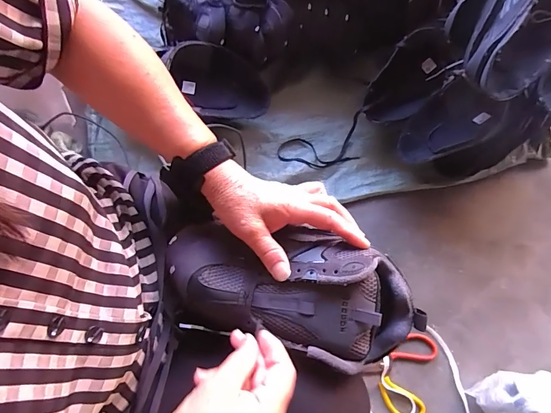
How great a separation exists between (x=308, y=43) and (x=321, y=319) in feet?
2.222

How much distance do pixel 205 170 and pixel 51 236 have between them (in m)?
0.144

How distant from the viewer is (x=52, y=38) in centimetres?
27.2

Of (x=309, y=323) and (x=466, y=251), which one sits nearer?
(x=309, y=323)

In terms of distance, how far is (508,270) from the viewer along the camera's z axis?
786mm

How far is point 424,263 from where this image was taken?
2.568 ft

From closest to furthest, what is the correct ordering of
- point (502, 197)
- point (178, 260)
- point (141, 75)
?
point (141, 75) < point (178, 260) < point (502, 197)

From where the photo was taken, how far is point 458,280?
0.772 metres

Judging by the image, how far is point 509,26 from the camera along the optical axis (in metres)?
0.566

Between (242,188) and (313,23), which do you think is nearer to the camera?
(242,188)

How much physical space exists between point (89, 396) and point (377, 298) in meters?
0.249

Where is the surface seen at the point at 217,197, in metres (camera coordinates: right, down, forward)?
(-0.055, -0.009, 0.338)

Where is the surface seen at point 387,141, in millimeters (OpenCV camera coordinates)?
(272, -159, 857)

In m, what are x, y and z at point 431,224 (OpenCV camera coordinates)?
(0.359, 0.042, 0.811)

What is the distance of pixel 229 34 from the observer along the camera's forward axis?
0.767m

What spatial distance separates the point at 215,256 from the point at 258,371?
115 millimetres

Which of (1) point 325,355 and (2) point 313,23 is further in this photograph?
(2) point 313,23

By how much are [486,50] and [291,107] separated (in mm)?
442

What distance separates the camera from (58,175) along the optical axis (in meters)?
0.235

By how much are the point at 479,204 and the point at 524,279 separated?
191 mm

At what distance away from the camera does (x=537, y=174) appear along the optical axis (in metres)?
0.846

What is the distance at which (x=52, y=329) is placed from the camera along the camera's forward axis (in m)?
0.232

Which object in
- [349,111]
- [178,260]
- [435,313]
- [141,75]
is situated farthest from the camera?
[349,111]
